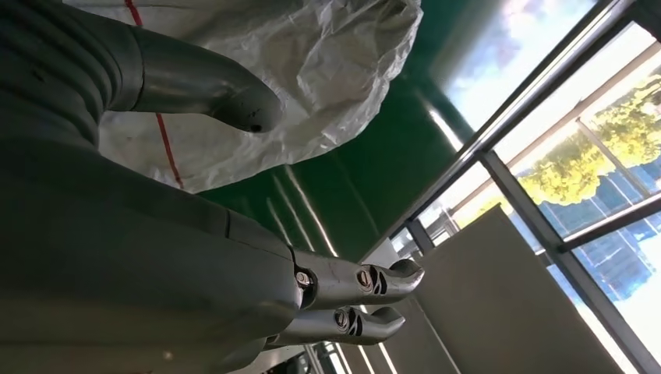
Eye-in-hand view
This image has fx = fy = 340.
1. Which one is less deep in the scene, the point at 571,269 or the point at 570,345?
the point at 570,345
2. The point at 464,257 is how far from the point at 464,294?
about 0.16 m
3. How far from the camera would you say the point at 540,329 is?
about 1.26 m
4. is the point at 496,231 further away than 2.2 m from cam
no
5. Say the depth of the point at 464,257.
about 1.44 m
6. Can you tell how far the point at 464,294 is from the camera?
about 1.45 m
